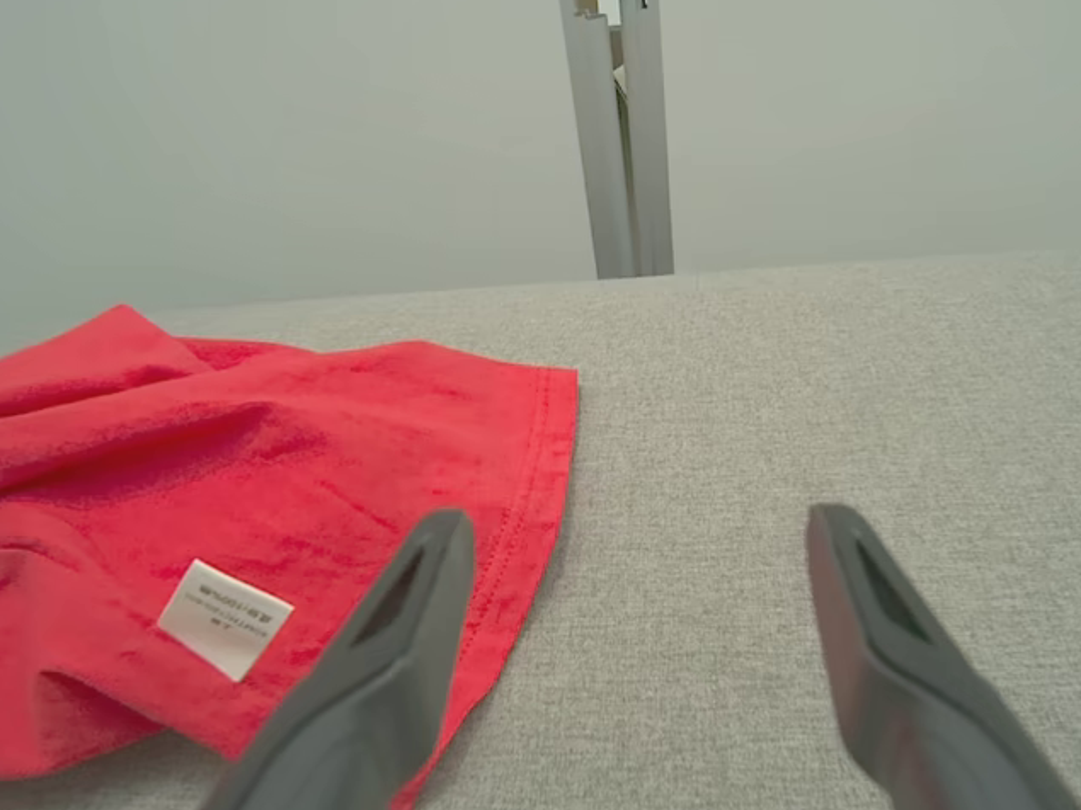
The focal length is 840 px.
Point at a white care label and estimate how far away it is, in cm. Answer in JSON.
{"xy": [227, 615], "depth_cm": 20.8}
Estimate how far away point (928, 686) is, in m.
0.08
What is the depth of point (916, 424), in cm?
32.5
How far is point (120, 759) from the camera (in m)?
0.24
